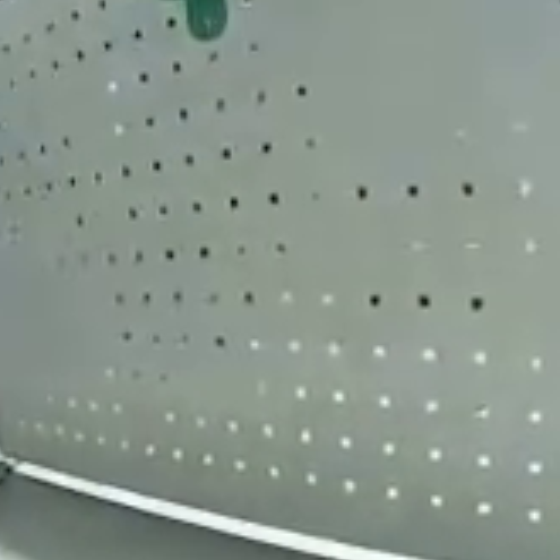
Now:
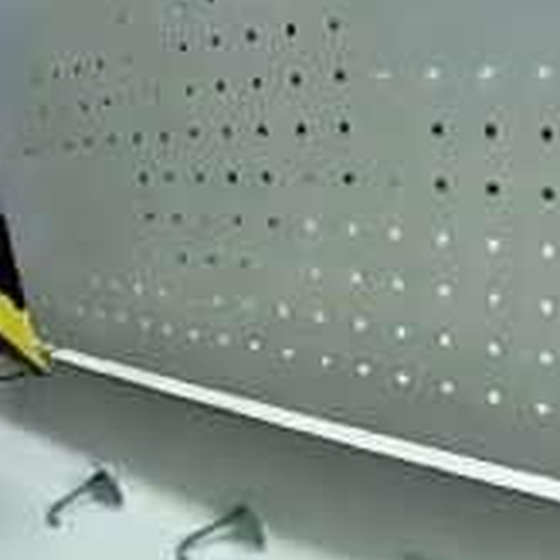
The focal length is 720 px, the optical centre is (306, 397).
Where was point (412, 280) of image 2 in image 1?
[353, 391]
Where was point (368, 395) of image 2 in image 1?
[317, 503]
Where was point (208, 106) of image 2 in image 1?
[152, 229]
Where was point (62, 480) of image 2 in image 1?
out of view
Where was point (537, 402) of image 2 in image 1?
[479, 502]
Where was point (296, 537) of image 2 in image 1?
out of view
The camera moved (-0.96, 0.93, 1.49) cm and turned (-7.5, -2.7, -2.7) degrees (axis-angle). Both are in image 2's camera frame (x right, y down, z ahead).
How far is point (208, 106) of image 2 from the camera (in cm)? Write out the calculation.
Match in image 1: (152, 229)
Lens distortion: too large to triangulate
Depth ≈ 37.4 cm
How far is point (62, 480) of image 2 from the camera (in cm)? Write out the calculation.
Match in image 1: out of view, so can't triangulate
Depth ≈ 41.3 cm
